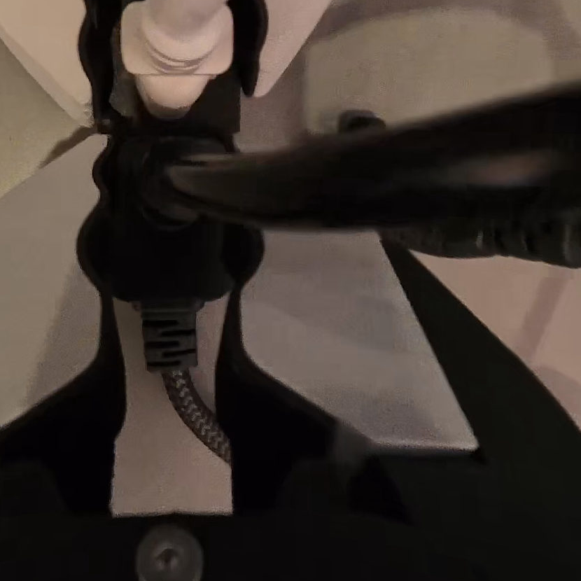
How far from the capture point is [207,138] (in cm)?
12.4

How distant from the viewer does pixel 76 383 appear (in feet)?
0.230

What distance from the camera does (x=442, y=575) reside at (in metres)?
0.059

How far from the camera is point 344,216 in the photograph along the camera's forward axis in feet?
0.177

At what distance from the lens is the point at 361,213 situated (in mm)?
53

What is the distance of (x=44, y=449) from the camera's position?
6.9 cm

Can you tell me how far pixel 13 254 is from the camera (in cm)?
8.5

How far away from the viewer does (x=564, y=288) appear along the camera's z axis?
21.4 cm
